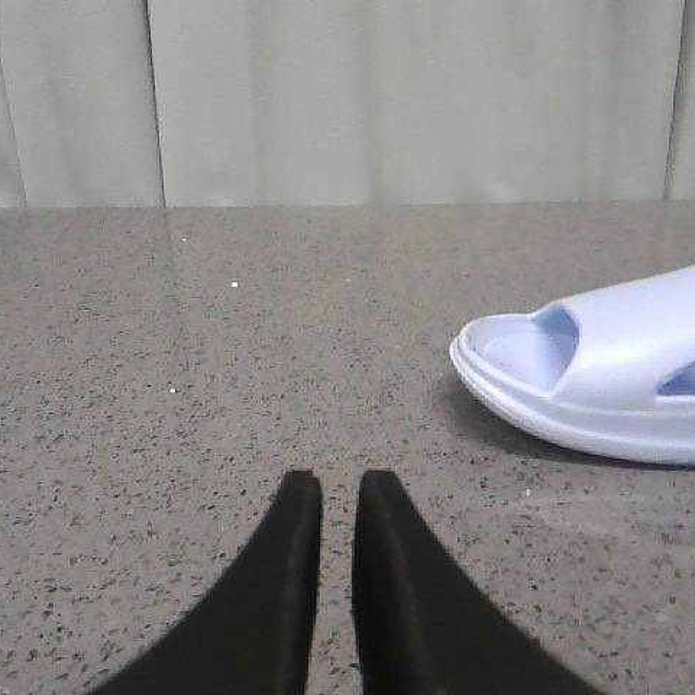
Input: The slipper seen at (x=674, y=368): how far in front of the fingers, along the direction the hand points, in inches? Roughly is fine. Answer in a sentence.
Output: In the pointing direction, the distance still to close between the jaws and the slipper seen at (x=674, y=368) is 6 in.
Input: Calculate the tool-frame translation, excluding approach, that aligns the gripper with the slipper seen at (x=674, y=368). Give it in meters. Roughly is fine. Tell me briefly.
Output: The gripper should go 0.12 m right and 0.04 m down.
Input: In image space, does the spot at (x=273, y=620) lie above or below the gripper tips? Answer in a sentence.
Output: The spot at (x=273, y=620) appears below the gripper tips in the picture.
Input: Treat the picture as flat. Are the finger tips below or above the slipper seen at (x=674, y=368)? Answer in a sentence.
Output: In the picture, the finger tips are below the slipper seen at (x=674, y=368).
